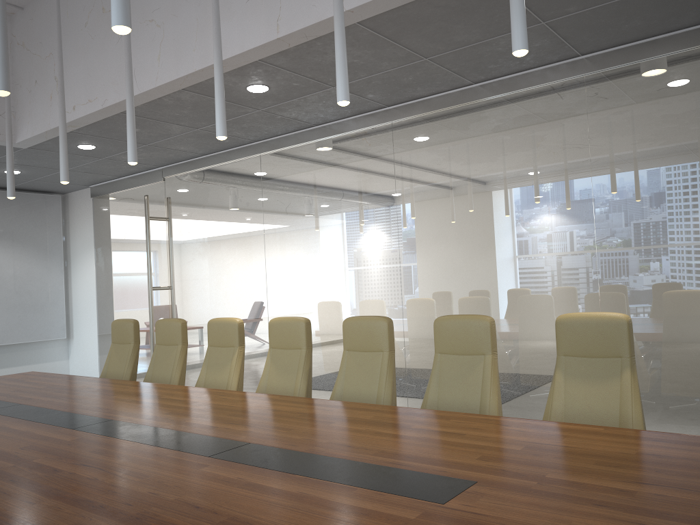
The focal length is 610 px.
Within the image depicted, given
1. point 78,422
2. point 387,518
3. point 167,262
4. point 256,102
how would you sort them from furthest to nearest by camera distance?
point 167,262 → point 256,102 → point 78,422 → point 387,518

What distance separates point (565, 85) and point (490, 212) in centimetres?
130

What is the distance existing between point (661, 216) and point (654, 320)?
0.85m

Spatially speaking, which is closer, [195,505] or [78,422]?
[195,505]

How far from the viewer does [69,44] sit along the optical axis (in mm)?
6303

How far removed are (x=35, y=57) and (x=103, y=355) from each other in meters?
4.98

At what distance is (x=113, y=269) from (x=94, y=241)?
72 cm

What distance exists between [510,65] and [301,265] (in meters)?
3.27

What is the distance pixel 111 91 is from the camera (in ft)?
19.1

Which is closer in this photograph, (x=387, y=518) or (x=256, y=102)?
(x=387, y=518)

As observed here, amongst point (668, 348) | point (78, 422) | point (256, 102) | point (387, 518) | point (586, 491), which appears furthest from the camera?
point (256, 102)

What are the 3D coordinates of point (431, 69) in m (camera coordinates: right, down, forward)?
(0.72, -1.71, 5.35)

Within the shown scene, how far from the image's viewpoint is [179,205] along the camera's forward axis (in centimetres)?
868

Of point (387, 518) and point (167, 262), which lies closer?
point (387, 518)

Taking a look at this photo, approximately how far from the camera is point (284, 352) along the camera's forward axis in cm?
498

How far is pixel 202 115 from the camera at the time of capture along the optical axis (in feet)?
20.9

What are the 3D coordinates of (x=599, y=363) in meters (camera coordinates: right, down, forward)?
(1.46, 0.59, 3.54)

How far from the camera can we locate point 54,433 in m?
3.43

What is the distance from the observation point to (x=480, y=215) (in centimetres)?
584

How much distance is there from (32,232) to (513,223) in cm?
811

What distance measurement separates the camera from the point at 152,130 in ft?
22.5

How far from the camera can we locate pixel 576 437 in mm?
2767

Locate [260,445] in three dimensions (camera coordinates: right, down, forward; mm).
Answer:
(-431, 884, 2931)
